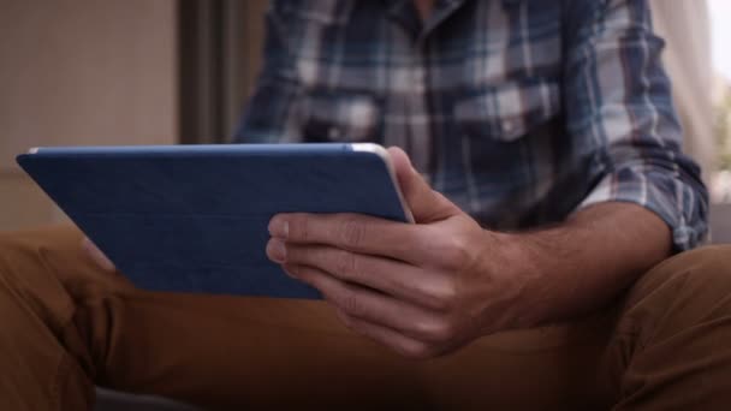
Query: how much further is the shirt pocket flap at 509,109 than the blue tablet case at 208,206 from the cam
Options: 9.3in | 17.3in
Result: 17.3in
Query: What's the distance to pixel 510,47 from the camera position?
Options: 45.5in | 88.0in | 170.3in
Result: 45.5in
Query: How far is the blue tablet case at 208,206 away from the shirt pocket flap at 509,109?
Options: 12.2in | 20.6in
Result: 20.6in
